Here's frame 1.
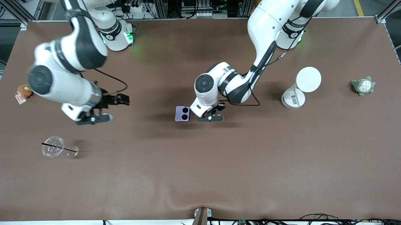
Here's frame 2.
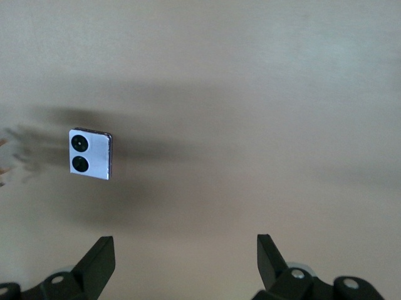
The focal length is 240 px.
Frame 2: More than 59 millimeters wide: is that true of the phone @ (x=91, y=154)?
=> Yes.
